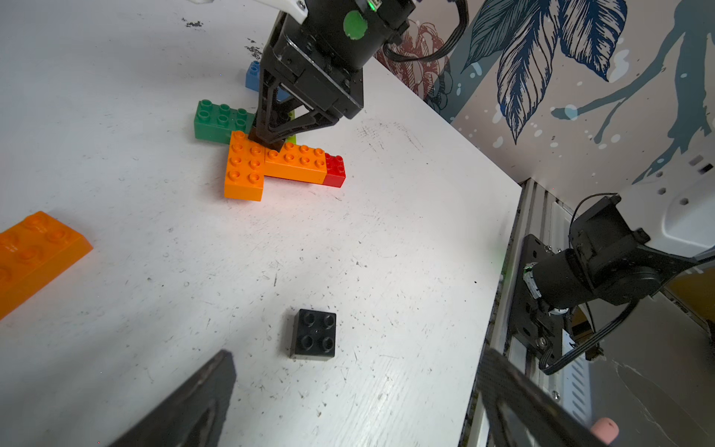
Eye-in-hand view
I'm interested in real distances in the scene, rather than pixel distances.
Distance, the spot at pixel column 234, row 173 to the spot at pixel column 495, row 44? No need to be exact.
55 cm.
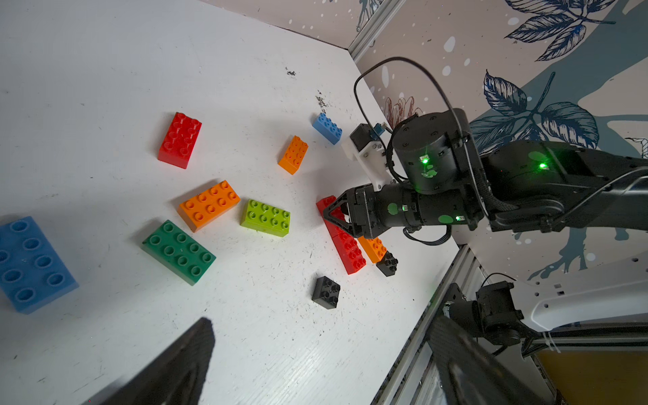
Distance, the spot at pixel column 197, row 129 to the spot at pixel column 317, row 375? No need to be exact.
34 cm.
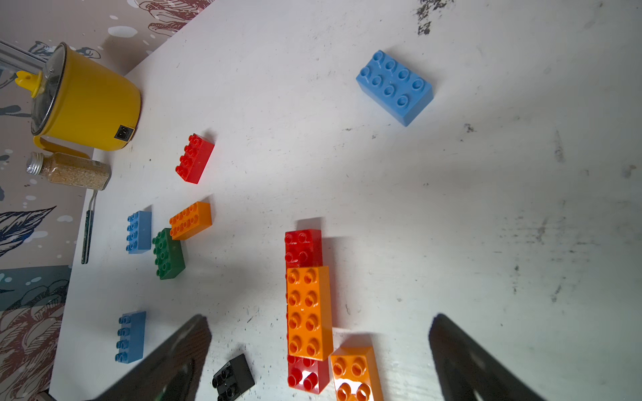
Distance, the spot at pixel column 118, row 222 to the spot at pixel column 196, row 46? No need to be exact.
36 cm.
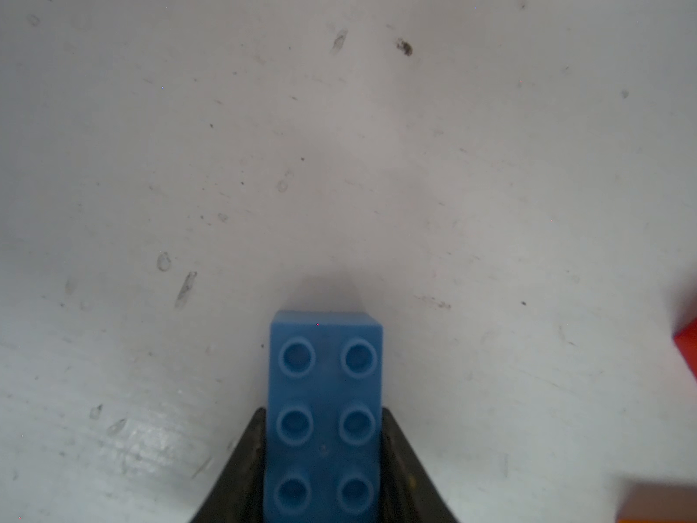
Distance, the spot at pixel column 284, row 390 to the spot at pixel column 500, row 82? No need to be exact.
12 cm.
